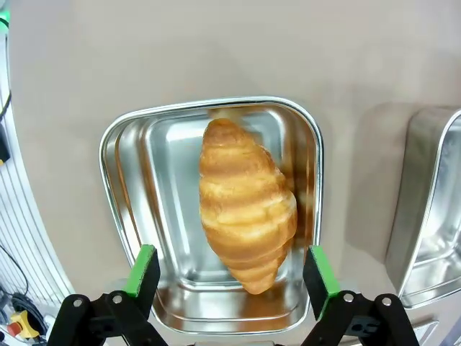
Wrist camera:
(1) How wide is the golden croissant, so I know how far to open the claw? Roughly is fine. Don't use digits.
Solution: seven centimetres
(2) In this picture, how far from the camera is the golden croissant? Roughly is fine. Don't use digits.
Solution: sixteen centimetres
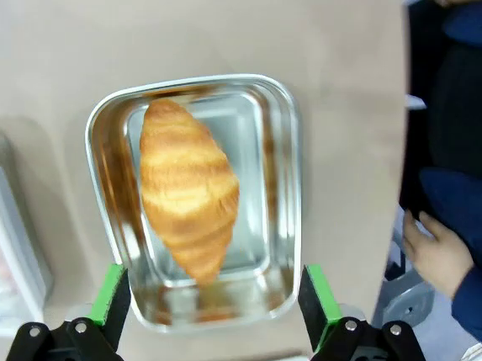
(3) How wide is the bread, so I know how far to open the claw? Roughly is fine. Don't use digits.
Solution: seven centimetres
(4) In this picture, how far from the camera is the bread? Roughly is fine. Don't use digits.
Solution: nineteen centimetres
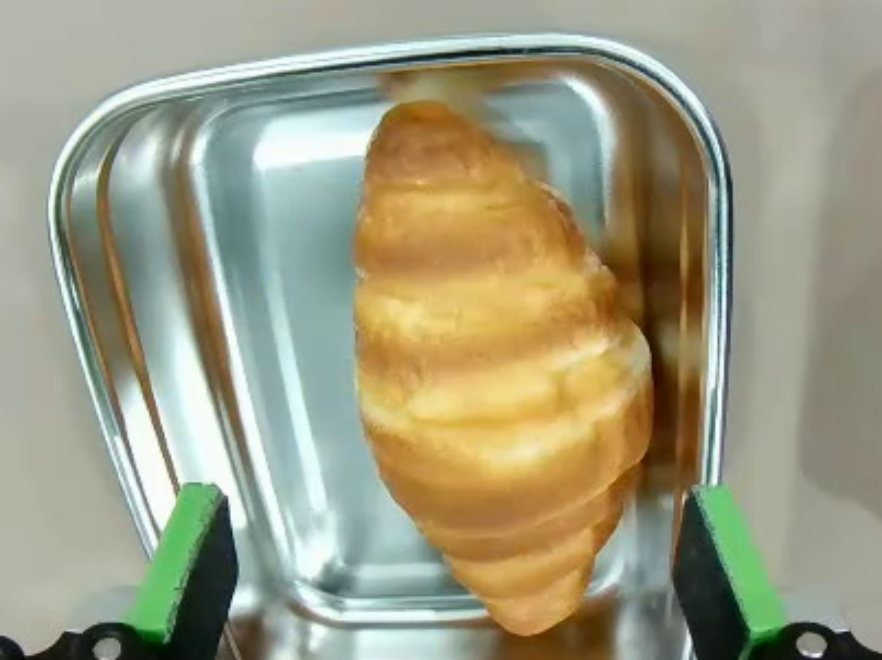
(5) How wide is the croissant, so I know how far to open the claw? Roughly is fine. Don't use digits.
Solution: seven centimetres
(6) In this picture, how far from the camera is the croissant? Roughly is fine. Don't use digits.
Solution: sixteen centimetres
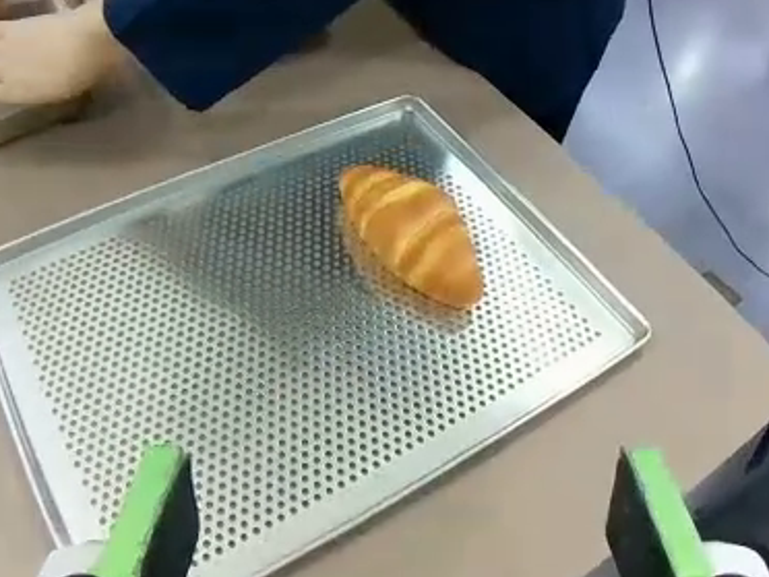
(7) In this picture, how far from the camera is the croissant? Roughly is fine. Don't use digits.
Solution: fifty-one centimetres
